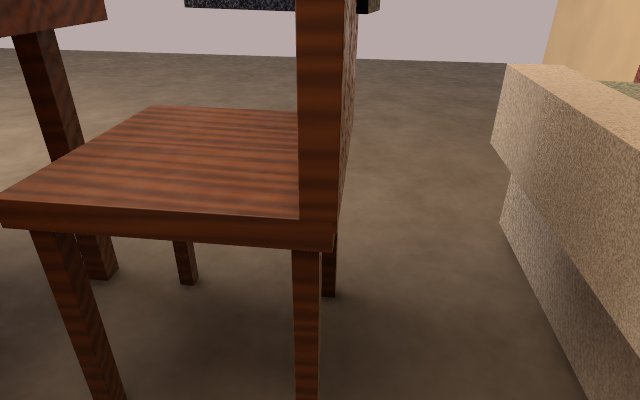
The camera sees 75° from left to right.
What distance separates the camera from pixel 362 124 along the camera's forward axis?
8.118ft

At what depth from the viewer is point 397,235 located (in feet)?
4.654

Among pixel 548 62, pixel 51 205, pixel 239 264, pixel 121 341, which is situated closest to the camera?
pixel 51 205

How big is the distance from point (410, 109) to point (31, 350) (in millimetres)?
2394

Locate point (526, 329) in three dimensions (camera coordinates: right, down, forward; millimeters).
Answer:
(518, 325, 1045)

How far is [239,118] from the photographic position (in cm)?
91.1

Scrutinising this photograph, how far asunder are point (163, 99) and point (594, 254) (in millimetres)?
2858

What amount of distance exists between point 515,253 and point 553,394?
44.4 centimetres

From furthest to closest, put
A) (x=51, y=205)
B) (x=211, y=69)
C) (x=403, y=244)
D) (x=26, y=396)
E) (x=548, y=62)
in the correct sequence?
(x=211, y=69), (x=548, y=62), (x=403, y=244), (x=26, y=396), (x=51, y=205)

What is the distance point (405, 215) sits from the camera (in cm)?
153.8

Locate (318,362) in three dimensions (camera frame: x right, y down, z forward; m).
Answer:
(-0.003, 0.272, 0.697)

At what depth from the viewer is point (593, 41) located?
2158mm

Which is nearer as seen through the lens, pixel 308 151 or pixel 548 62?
pixel 308 151

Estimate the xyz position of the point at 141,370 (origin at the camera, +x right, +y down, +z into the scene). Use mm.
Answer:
(-397, 379, 926)

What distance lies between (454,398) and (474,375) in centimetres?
8.4

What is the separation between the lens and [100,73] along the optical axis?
144.12 inches

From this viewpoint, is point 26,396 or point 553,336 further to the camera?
point 553,336

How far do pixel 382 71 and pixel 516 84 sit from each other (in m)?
2.990

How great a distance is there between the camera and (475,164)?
1.963m

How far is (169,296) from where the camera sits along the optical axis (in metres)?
1.140

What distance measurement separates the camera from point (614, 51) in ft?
6.455

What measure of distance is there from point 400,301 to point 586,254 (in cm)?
55.1

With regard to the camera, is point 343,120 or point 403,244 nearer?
point 343,120
